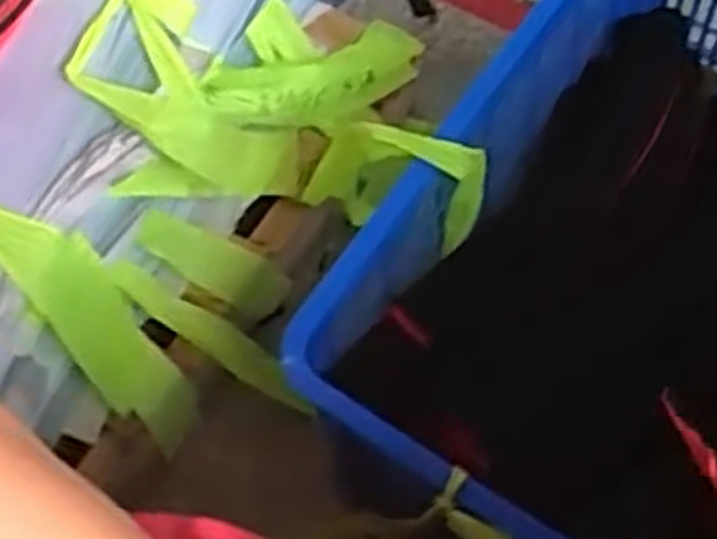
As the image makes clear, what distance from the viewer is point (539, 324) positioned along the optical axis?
1.07m

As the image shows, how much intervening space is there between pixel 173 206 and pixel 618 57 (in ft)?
1.68

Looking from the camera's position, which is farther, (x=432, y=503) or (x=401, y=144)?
(x=401, y=144)

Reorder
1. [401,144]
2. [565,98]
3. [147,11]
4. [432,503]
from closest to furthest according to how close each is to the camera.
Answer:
[432,503]
[401,144]
[147,11]
[565,98]

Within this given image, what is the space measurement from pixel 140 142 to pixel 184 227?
0.392 ft

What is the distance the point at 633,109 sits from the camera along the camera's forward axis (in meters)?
1.21

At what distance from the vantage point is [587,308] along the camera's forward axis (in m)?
1.06

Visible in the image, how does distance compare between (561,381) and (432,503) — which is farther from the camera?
(561,381)

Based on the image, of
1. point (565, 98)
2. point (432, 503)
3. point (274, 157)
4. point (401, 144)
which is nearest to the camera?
point (432, 503)

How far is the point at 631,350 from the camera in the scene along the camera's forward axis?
104.5 cm

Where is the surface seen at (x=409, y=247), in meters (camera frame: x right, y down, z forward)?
(0.042, -0.018, 0.898)

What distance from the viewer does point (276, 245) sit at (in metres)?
1.11

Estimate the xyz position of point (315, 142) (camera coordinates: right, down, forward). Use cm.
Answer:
(-4.5, -13.2, 113.9)

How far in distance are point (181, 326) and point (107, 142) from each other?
7.90 inches

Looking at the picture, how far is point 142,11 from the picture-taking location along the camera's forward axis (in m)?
1.01

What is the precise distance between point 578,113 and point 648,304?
0.29 m

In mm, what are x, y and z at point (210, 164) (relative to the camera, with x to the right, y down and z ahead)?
(-126, -90, 940)

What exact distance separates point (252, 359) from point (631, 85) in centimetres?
51.8

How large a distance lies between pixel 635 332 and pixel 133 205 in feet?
1.64

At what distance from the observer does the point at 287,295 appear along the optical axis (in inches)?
45.83

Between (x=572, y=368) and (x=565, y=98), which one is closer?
(x=572, y=368)

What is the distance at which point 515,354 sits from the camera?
3.478 ft

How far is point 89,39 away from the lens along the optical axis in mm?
1019
